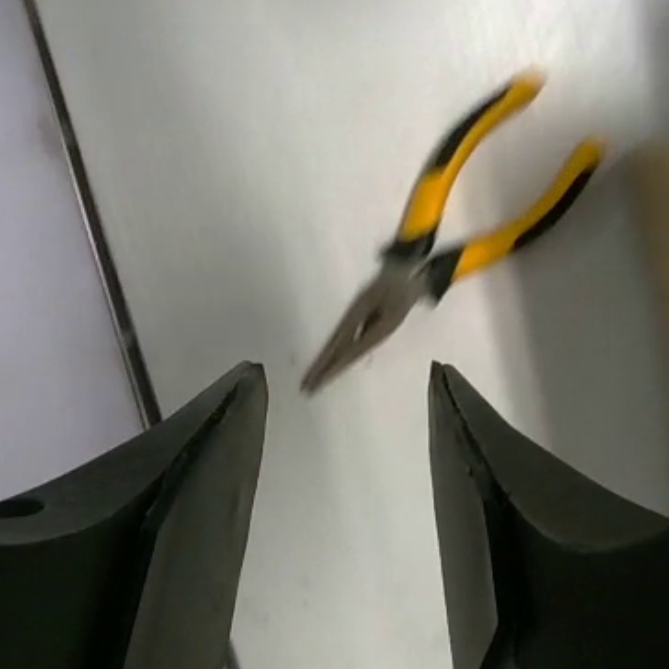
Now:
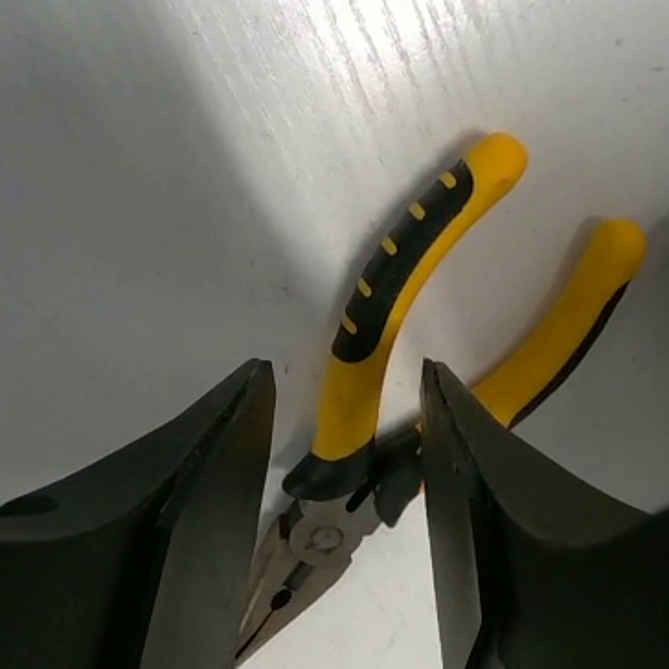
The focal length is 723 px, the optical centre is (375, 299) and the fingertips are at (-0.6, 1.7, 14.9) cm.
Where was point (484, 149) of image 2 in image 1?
[521, 76]
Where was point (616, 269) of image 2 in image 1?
[584, 158]
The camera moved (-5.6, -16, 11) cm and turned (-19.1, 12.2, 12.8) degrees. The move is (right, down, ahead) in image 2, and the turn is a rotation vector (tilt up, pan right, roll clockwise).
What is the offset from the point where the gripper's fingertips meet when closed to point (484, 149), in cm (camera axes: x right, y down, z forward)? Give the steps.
In image 1: (521, 76)
Lens distortion: small
Without the rotation = (521, 76) rotated by (19.1, -12.2, -12.8) degrees = (285, -239)
Disparity in y = -239 - 149 = -388 px
Pixels from centre = -239 - 299 = -538 px
Depth = (focal length * move down - pixels from centre * move ahead) / disparity = (723 * (-16) - (-538) * 11) / (-388) = (-11568 - (-5918)) / (-388) = -5650 / (-388) = 14.6 cm
Right of the camera = (x - centre x) * depth / focal length = (484 - 375) * 14.6 / 723 = 2.2 cm
Down from the camera = (y - centre y) * depth / focal length = (149 - 299) * 14.6 / 723 = -3.0 cm
From the fingertips = (right, down, depth) - fingertips = (2.2, -3.0, 14.6) - (-0.6, 1.7, 14.9) = (2.8, -4.7, -0.3) cm
Would closing now pinch that exact spot? no
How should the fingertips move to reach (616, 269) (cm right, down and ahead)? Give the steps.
In image 1: (584, 158)
Lens distortion: small
Without the rotation = (584, 158) rotated by (19.1, -12.2, -12.8) degrees = (373, -141)
Disparity in y = -141 - 269 = -410 px
Pixels from centre = -141 - 299 = -440 px
Depth = (focal length * move down - pixels from centre * move ahead) / disparity = (723 * (-16) - (-440) * 11) / (-410) = (-11568 - (-4840)) / (-410) = -6728 / (-410) = 16.4 cm
Right of the camera = (x - centre x) * depth / focal length = (616 - 375) * 16.4 / 723 = 5.5 cm
Down from the camera = (y - centre y) * depth / focal length = (269 - 299) * 16.4 / 723 = -0.7 cm
From the fingertips = (right, down, depth) - fingertips = (5.5, -0.7, 16.4) - (-0.6, 1.7, 14.9) = (6.1, -2.4, 1.5) cm
Would closing now pinch that exact spot? no
